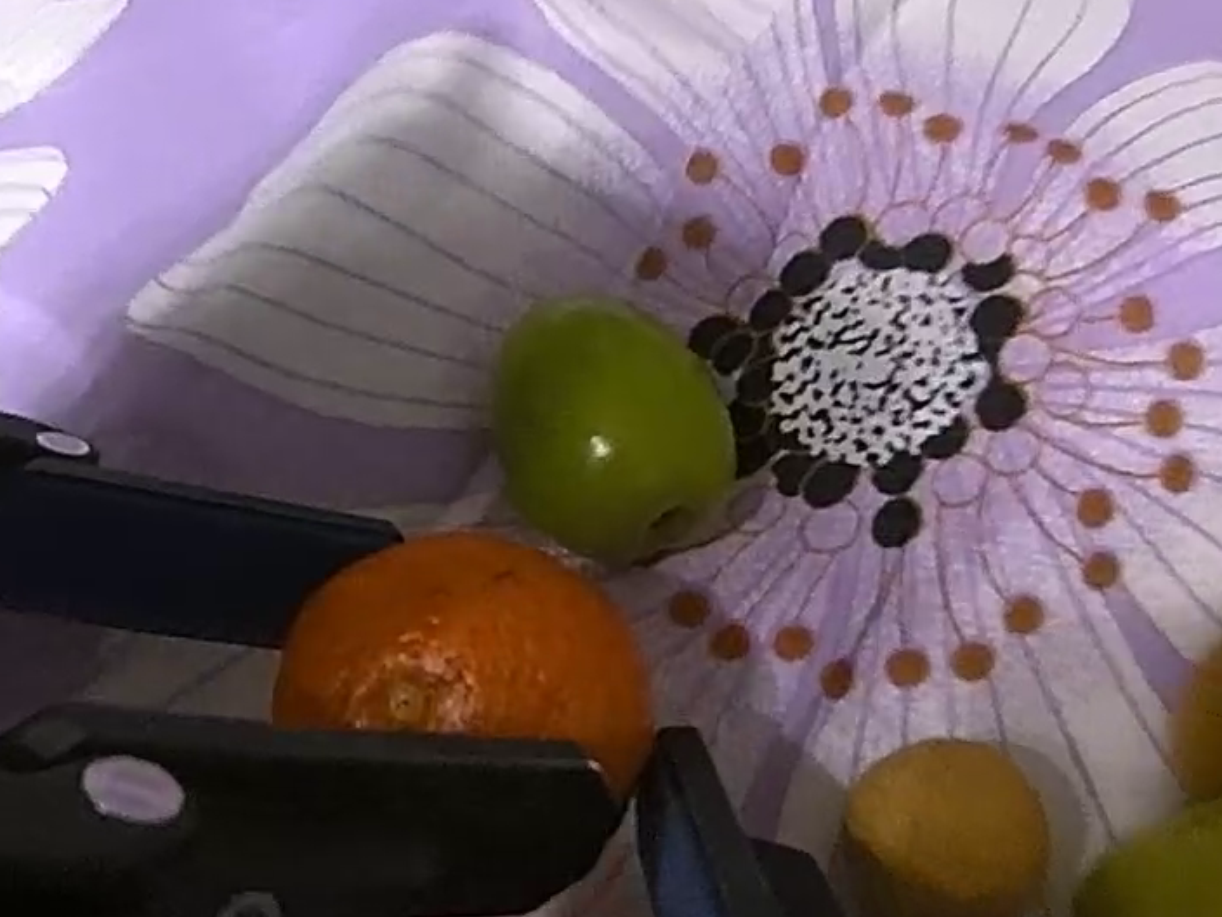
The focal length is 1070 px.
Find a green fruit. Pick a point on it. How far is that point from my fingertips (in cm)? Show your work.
Where the fingertips would meet: pixel (483, 783), depth ≈ 12.9 cm
Green fruit: pixel (617, 445), depth ≈ 13.8 cm
Forward = object depth - fingertip depth = 13.8 - 12.9 = 0.9 cm
Right of the fingertips ≈ 1.8 cm
Down from the fingertips ≈ -4.2 cm
Distance = sqrt(forward^2 + right^2 + down^2) = sqrt(0.9^2 + 1.8^2 + (-4.2)^2) = 4.7 cm
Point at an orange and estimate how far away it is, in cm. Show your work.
Pixel: (443, 634)
Opposite edges: (299, 612), (647, 684)
Apparent size = sqrt((647 - 299)^2 + (684 - 612)^2) = 355 px
Physical size ≈ 3.8 cm
Depth = focal length * physical size / apparent size = 1070 * 3.8 / 355 = 11.5 cm
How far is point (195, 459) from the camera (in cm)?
15.6
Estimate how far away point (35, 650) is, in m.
0.150
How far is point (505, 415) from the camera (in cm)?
14.9
